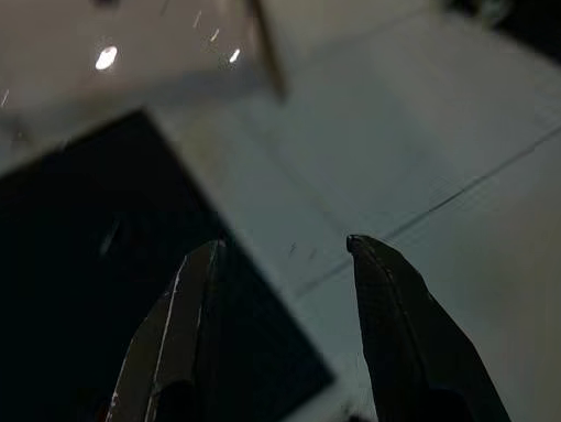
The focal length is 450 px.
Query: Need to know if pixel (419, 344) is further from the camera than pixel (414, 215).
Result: No
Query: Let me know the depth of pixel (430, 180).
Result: 92.6 cm
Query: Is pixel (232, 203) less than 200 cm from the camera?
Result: Yes
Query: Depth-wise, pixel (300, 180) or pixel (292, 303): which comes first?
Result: Pixel (292, 303)
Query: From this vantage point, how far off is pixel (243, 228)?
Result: 89.9 cm
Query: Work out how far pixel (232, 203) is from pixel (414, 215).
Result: 36.4 cm
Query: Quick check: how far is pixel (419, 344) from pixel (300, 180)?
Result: 88.6 cm
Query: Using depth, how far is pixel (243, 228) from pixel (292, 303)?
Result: 18.0 cm
